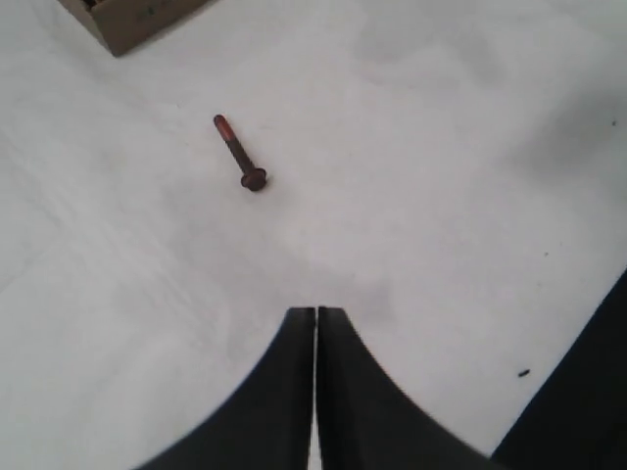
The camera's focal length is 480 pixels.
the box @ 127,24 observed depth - 15.5 in
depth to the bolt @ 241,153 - 14.3 in
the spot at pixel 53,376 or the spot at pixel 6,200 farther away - The spot at pixel 6,200
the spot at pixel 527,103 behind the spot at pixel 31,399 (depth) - 3.1 in
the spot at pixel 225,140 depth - 14.6 in
